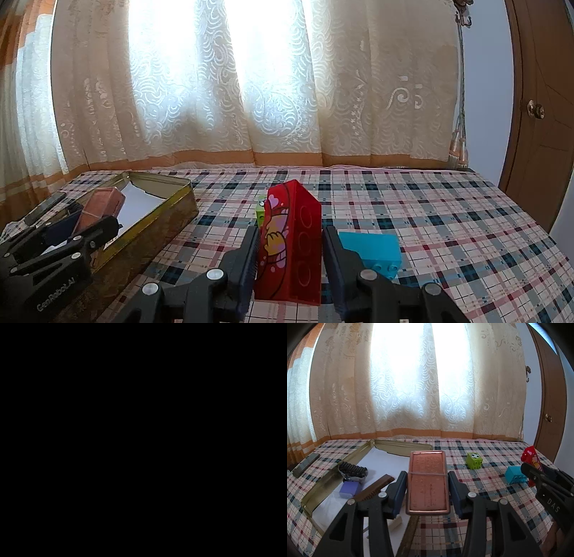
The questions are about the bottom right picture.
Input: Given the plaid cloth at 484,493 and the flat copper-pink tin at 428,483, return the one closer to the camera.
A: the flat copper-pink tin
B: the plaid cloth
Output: A
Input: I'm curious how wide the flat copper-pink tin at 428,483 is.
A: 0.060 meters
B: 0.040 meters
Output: B
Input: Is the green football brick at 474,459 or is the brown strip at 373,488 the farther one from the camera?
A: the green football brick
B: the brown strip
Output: A
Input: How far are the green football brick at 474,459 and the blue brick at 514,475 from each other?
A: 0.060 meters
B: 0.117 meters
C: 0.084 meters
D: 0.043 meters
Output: B
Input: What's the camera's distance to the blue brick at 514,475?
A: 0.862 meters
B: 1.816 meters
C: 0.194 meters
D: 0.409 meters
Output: C
